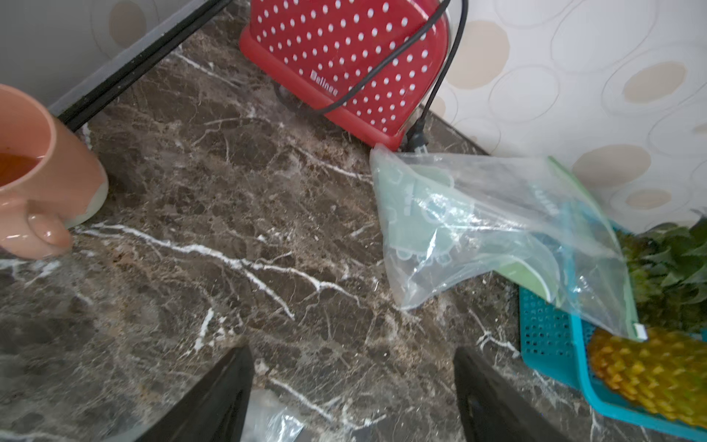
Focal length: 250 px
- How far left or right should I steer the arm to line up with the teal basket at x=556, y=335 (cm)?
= 27.7 right
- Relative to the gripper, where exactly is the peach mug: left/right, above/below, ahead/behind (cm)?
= 22.4 left / 4.7 up / 12.9 forward
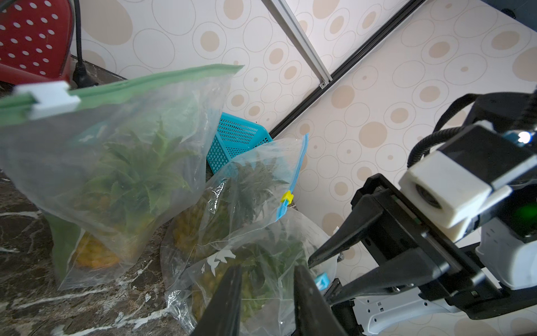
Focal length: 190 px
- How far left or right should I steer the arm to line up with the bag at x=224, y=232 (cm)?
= 5.6 left
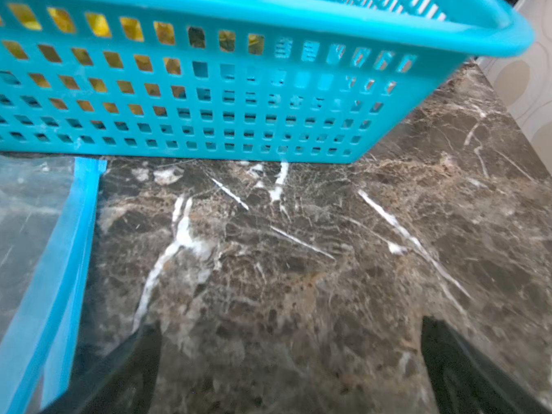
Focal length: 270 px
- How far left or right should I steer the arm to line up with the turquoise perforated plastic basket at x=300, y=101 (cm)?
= 0.3 right
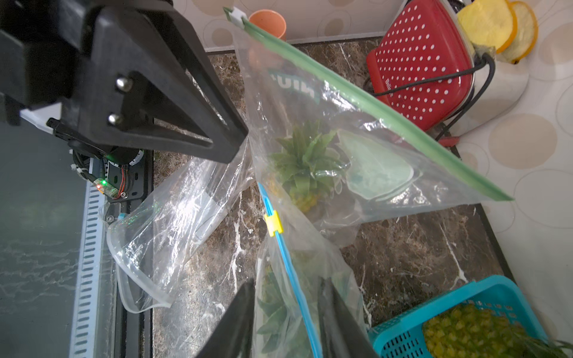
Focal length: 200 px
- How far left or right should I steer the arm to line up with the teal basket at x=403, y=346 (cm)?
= 21.8 right
